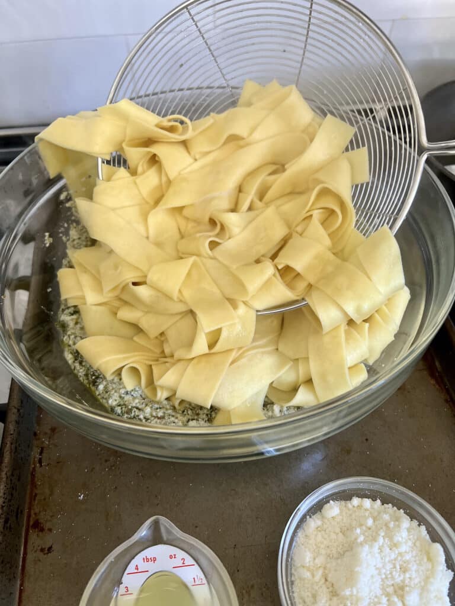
Tell me if the pappardelle pasta would slide into a 0.4 metres opening without touching the sides.

Yes.

